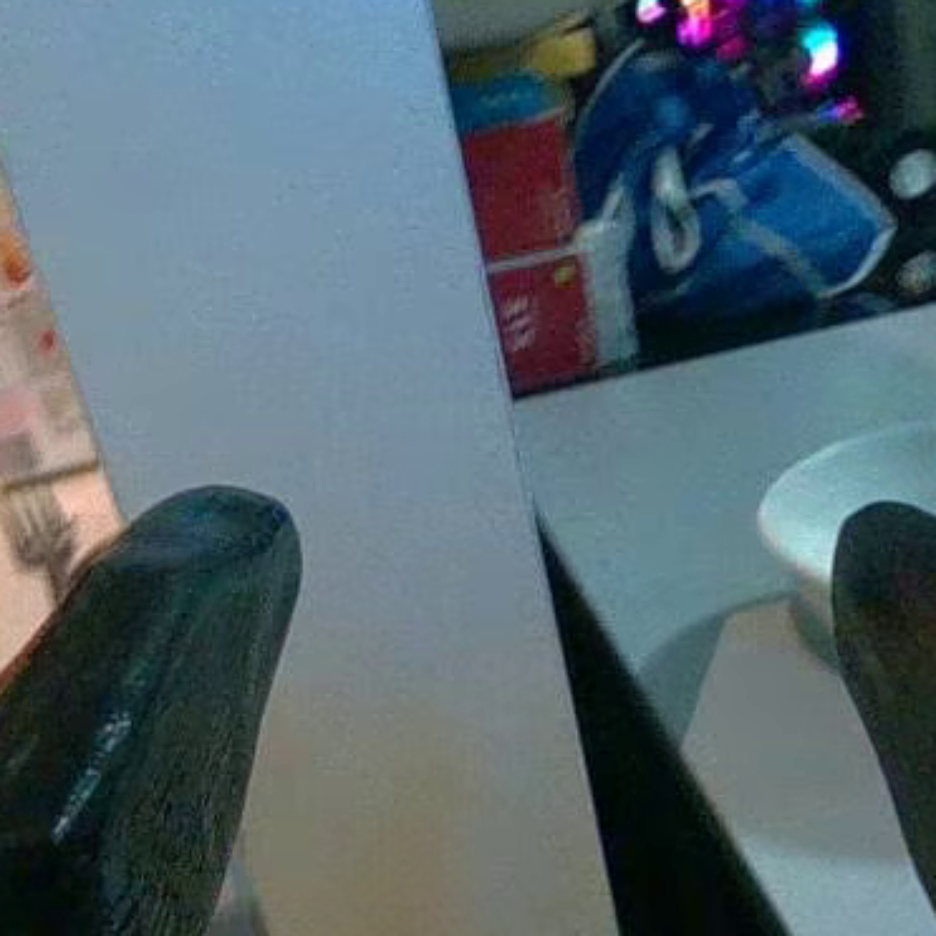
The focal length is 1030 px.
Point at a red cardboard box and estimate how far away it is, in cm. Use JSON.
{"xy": [515, 162], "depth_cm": 79.8}
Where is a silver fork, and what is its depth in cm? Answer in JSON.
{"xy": [39, 528], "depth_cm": 48.7}
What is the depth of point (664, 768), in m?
0.38
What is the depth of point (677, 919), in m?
0.35
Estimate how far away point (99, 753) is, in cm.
6.2
